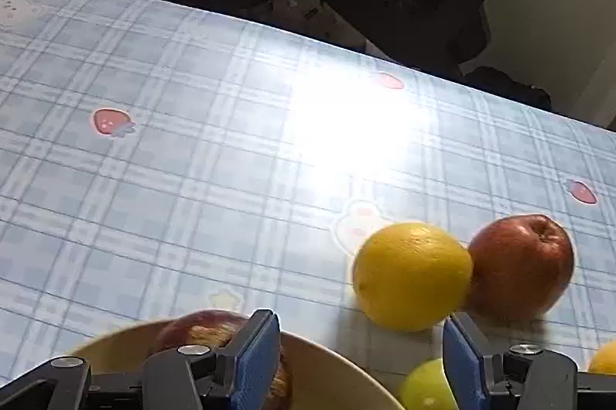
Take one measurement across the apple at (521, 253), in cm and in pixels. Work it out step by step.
True size ≈ 6.0 cm
Endpoints: (521, 215), (521, 321)
Size in the image = 321 - 215 = 106 px
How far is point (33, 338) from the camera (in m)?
0.237
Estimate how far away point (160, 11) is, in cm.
45.1
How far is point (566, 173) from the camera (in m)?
0.453
